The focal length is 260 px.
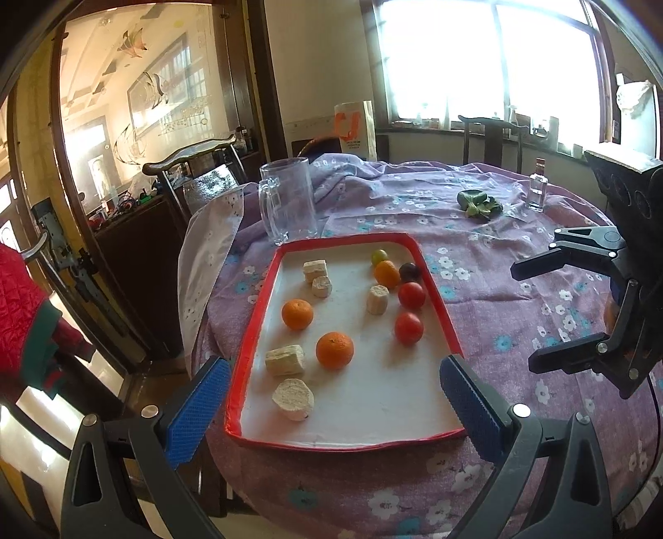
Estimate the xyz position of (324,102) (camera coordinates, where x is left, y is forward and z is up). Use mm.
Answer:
(88, 1577, 1374)

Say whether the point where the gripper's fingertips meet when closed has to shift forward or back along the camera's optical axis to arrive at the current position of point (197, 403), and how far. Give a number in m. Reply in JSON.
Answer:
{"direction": "back", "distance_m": 0.055}

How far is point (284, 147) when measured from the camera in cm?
175.0

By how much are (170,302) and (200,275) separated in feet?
2.879

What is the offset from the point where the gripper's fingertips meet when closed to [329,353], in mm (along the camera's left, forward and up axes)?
(5, 95, -28)

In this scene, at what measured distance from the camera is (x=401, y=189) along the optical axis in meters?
0.630

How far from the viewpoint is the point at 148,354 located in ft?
3.473

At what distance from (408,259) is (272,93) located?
1.826 meters

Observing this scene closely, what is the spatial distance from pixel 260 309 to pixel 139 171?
1.309 meters

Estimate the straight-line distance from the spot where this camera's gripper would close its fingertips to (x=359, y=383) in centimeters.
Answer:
11.4

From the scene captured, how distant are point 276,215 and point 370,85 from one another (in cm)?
164.6

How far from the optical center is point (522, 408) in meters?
0.061

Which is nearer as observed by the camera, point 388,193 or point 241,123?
point 388,193

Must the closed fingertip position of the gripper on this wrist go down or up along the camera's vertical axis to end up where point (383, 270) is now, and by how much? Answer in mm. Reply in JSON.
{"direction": "up", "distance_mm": 51}

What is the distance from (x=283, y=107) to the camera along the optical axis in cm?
167.3

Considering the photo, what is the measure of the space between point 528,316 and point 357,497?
277 mm

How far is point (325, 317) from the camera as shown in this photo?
29.9cm

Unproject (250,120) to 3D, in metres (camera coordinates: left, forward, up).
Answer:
(0.582, 1.399, 1.113)

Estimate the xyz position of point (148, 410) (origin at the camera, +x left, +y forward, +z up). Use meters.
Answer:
(0.064, 0.061, -0.043)

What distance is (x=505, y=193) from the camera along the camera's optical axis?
594 mm

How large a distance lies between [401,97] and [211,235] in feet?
5.535

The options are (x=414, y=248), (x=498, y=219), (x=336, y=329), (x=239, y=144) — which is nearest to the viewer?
(x=336, y=329)

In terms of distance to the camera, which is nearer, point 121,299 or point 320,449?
point 320,449

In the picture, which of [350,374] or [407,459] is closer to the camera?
[407,459]

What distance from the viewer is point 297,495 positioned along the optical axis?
0.148 metres

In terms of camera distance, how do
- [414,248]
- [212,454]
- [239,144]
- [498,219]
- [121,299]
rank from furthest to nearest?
1. [239,144]
2. [121,299]
3. [498,219]
4. [414,248]
5. [212,454]

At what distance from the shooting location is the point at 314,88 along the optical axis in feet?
4.953
